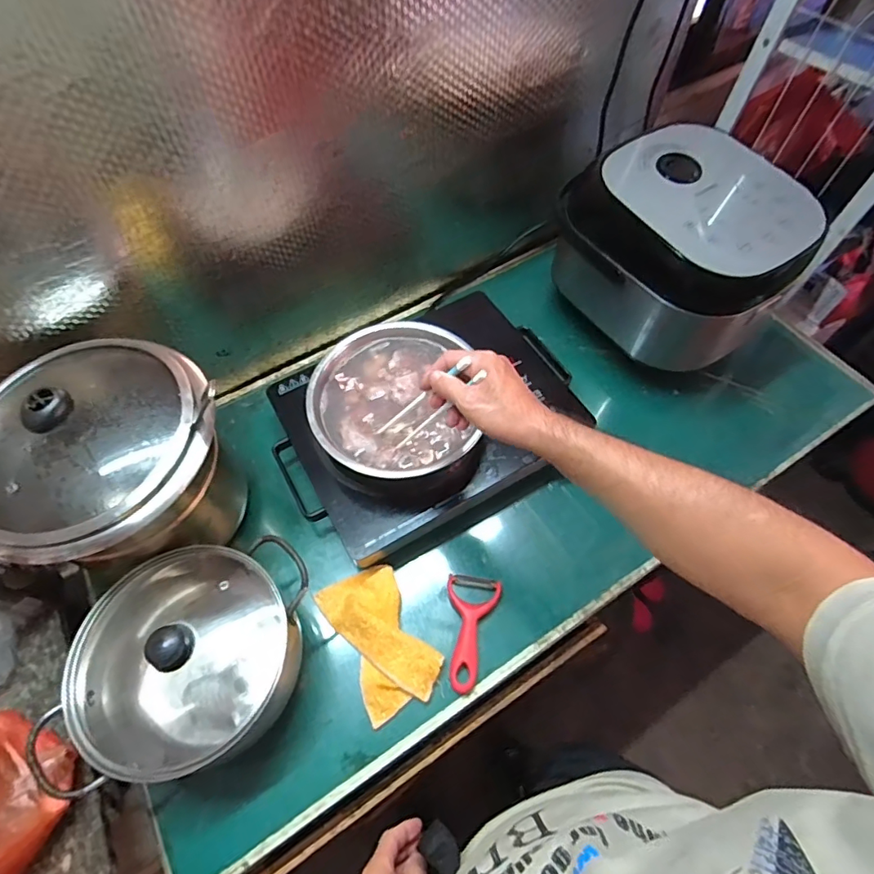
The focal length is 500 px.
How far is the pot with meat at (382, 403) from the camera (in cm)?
68.5
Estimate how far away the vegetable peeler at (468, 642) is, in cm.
62.7
